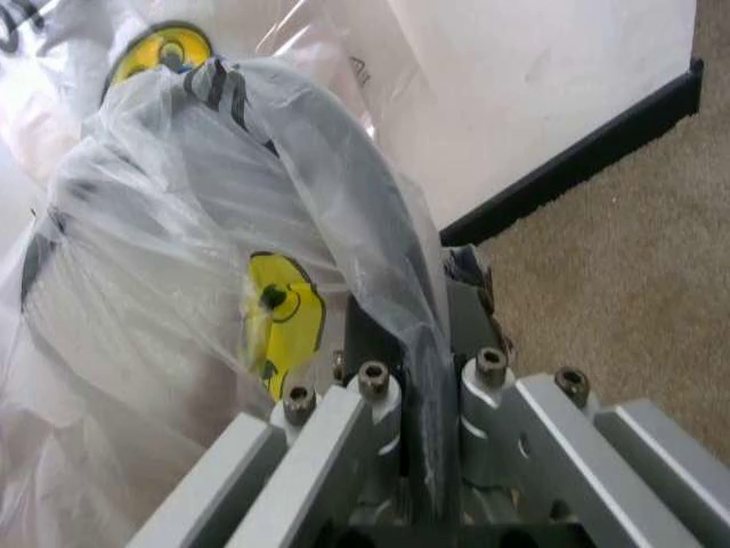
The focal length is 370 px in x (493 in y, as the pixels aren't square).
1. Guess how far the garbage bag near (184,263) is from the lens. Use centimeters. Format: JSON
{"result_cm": 15.4}
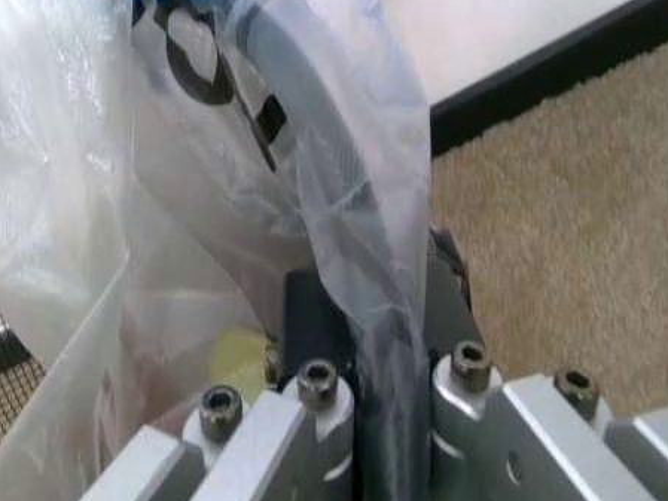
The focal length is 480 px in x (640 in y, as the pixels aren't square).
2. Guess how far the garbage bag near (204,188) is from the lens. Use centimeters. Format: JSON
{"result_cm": 14.0}
